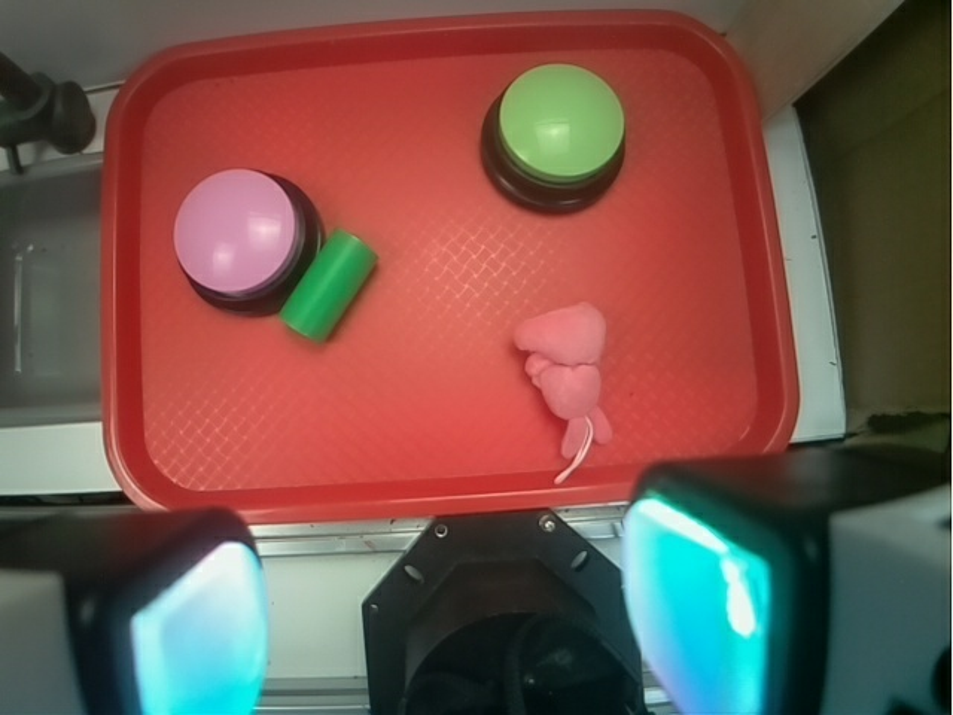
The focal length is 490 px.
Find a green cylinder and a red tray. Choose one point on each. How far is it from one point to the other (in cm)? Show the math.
Green cylinder: at (329, 285), depth: about 26.9 cm
Red tray: at (434, 432), depth: about 29.0 cm
Gap across the image: about 10.1 cm
Depth gap = 29.0 - 26.9 = 2.1 cm
Distance = sqrt(gap across the image^2 + depth gap^2) = sqrt(10.1^2 + 2.1^2) = 10.3 cm
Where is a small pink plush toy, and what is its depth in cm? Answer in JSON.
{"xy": [566, 368], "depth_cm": 26.6}
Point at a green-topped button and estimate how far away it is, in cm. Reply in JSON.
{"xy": [559, 133], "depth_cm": 27.3}
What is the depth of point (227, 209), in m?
0.263
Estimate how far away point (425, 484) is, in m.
0.285
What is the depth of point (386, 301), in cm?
29.6
